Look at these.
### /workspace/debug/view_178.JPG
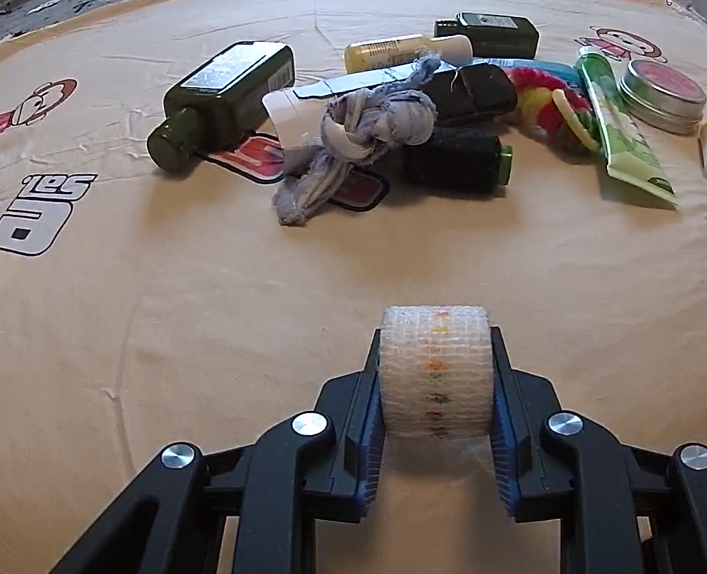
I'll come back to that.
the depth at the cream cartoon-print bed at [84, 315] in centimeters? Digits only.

15

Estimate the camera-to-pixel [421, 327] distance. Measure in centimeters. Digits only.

9

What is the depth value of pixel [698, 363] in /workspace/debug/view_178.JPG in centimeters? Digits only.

13

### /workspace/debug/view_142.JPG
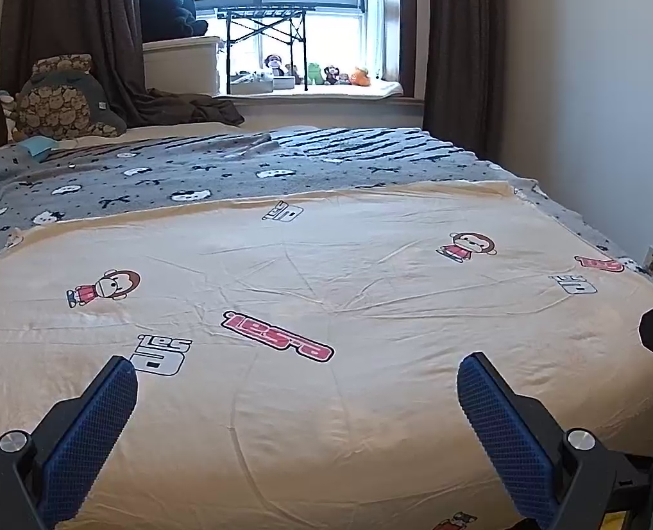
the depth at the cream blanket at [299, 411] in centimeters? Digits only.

35

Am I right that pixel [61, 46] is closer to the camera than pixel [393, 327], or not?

no

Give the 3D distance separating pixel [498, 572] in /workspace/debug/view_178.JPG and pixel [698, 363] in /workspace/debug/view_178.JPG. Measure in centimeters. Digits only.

11

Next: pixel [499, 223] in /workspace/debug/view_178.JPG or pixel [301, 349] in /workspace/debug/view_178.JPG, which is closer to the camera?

pixel [301, 349] in /workspace/debug/view_178.JPG

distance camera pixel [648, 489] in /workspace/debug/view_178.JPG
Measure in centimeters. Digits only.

6

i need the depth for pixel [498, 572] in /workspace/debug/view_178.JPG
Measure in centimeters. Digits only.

10

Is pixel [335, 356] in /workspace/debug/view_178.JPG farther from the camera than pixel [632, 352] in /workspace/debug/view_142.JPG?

no

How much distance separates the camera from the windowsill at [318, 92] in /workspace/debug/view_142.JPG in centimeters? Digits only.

184

